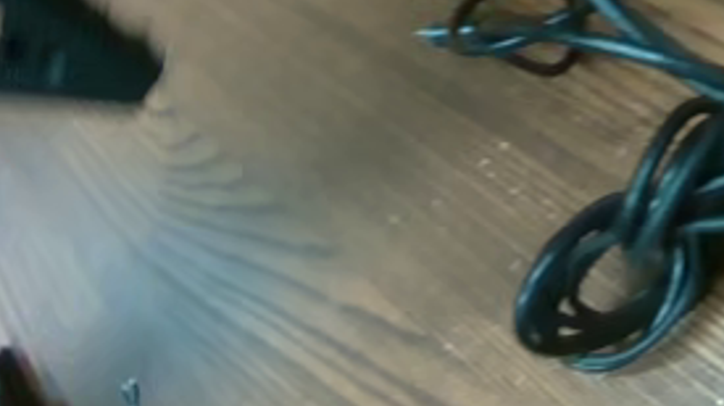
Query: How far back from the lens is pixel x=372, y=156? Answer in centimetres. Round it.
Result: 39 cm.
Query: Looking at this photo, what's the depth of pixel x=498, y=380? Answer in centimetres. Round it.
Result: 31 cm.
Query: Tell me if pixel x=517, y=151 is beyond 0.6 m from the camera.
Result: No.
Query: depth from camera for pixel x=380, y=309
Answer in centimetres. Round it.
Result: 36 cm.
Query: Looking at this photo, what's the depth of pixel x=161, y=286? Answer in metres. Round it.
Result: 0.49 m.
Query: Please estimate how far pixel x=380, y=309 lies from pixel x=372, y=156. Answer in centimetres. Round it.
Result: 7 cm.
